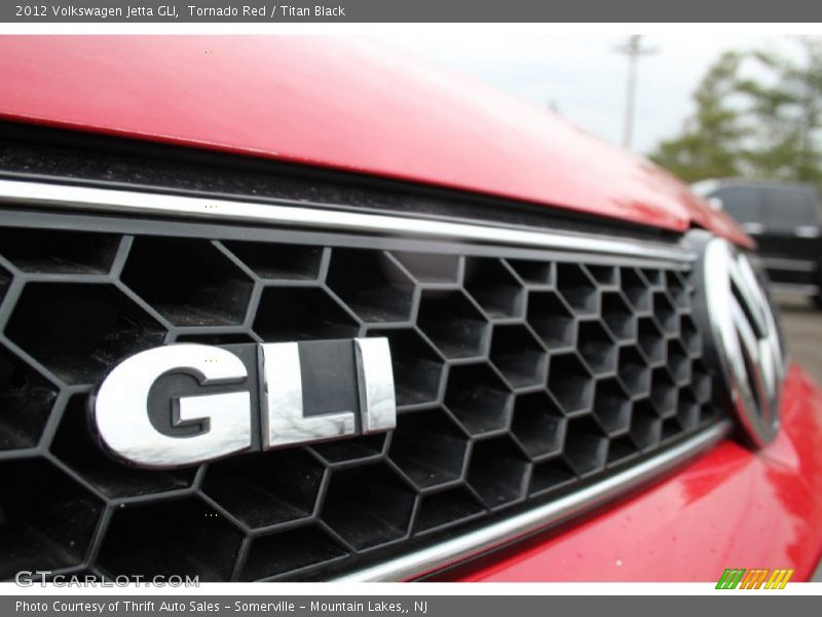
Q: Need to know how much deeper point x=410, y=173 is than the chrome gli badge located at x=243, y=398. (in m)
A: 0.071 meters
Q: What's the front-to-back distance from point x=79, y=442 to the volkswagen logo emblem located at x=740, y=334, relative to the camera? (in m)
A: 0.230 meters
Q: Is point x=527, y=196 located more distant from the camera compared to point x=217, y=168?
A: yes
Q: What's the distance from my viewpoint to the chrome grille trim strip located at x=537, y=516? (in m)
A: 0.401 meters
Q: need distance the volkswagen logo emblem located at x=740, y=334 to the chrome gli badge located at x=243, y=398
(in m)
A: 0.329 meters
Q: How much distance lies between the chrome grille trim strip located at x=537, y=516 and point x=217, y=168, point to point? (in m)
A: 0.195 meters
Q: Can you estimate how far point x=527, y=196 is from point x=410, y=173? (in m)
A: 0.071 meters
